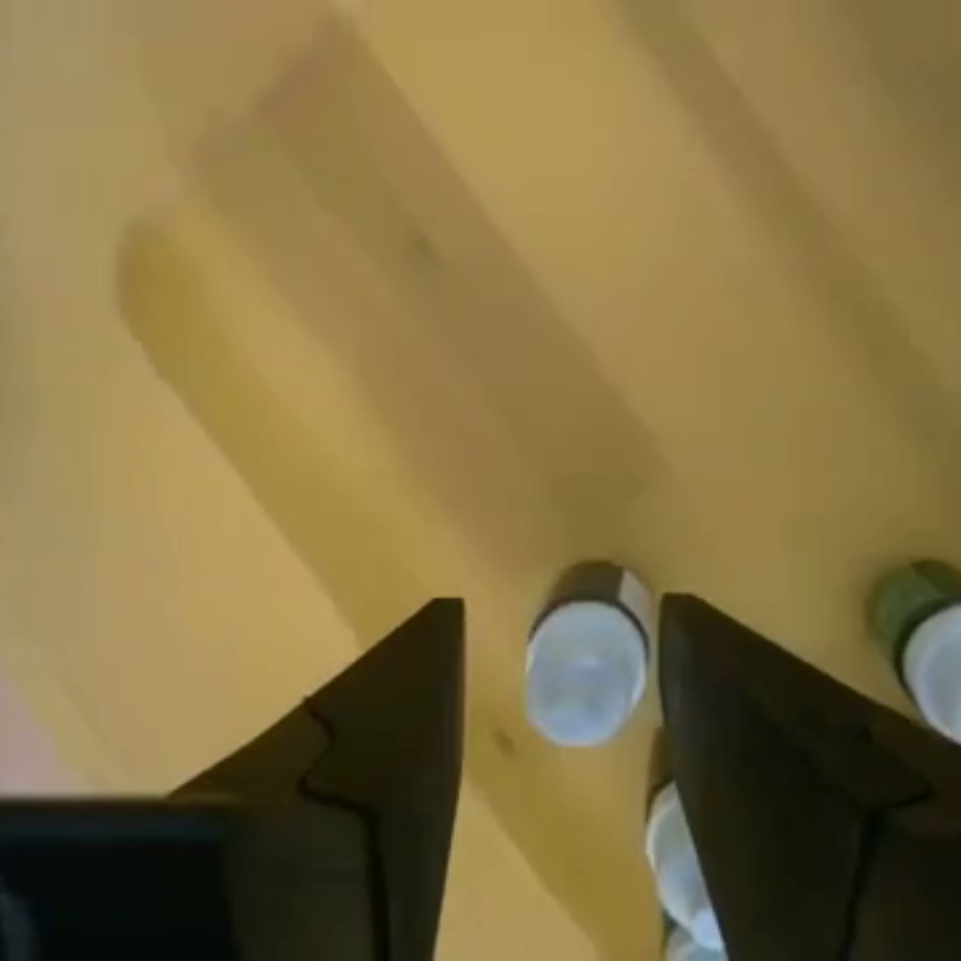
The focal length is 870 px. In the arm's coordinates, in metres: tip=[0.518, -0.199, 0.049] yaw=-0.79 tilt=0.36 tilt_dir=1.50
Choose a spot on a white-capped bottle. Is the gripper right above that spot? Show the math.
White-capped bottle: at (583, 666)
Where the gripper would land: (587, 611)
Error right in the image ≈ -0.001 m
Error up in the image ≈ -0.006 m
Image right, in the arm's axes = (cos(yaw), sin(yaw)) = (cos(-0.79), sin(-0.79)) = (0.704, -0.710)
Image up, in the arm's axes = (-sin(yaw), cos(yaw)) = (0.710, 0.704)
Move = error right · image right + error up · image up = -0.001 · (0.704, -0.710) + (-0.006) · (0.710, 0.704) = (-0.005, -0.004) m
New position = tip + move = (0.518, -0.199) + (-0.005, -0.004) = (0.513, -0.203) m
Length of the move = √((-0.005)² + (-0.004)²) = 0.006 m
Lined up (within 0.02 m)? 0.006 < 0.02, so yes
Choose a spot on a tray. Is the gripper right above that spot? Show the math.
Tray: at (297, 318)
Where the gripper would land: (587, 611)
Error right in the image ≈ -0.057 m
Error up in the image ≈ 0.046 m
Image right, in the arm's axes = (cos(yaw), sin(yaw)) = (cos(-0.79), sin(-0.79)) = (0.704, -0.710)
Image up, in the arm's axes = (-sin(yaw), cos(yaw)) = (0.710, 0.704)
Move = error right · image right + error up · image up = -0.057 · (0.704, -0.710) + 0.046 · (0.710, 0.704) = (-0.007, 0.073) m
New position = tip + move = (0.518, -0.199) + (-0.007, 0.073) = (0.511, -0.126) m
Length of the move = √((-0.007)² + 0.073²) = 0.073 m
Lined up (within 0.02 m)? 0.073 ≥ 0.02, so no
